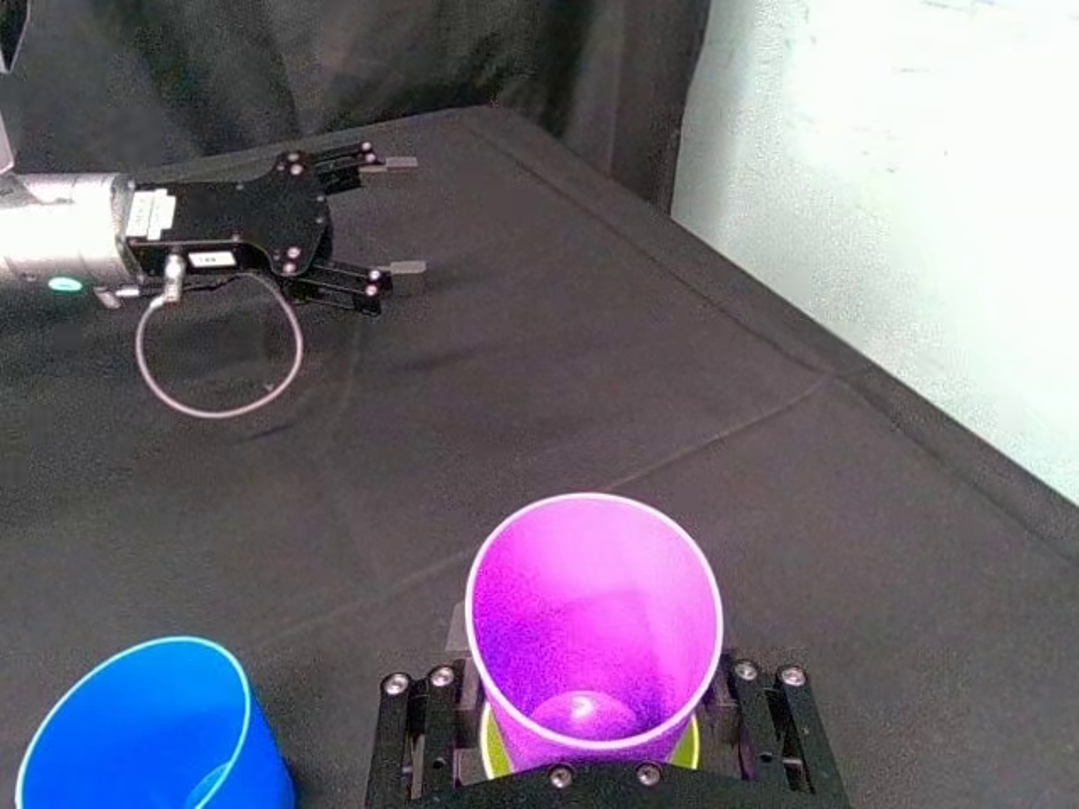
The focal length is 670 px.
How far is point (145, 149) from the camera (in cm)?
68.3
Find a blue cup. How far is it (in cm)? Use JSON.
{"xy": [162, 728], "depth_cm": 23.7}
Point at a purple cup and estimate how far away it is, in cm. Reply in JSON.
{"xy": [594, 610], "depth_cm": 18.8}
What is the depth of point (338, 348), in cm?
46.3
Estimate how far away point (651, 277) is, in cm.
52.1
